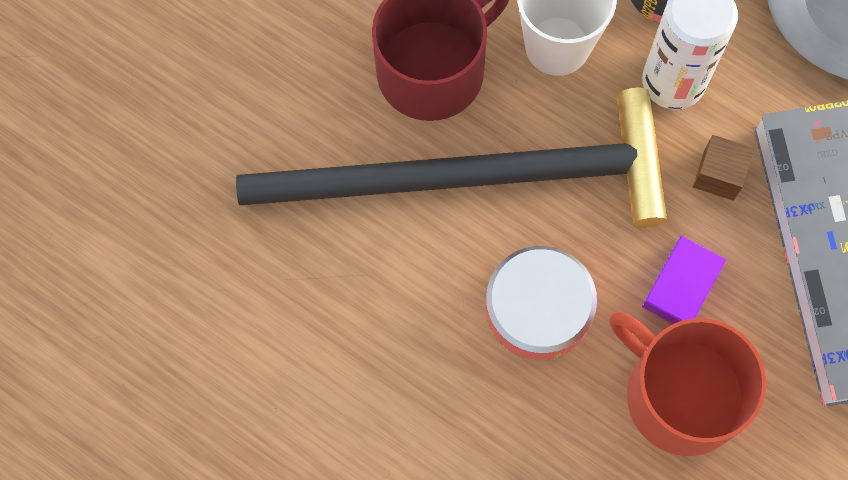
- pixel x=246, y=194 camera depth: 109.9cm
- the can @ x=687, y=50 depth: 102.6cm
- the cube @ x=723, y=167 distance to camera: 108.8cm
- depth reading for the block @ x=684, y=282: 107.7cm
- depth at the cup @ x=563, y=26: 115.7cm
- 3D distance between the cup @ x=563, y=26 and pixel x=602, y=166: 13.4cm
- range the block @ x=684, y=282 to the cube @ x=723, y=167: 9.7cm
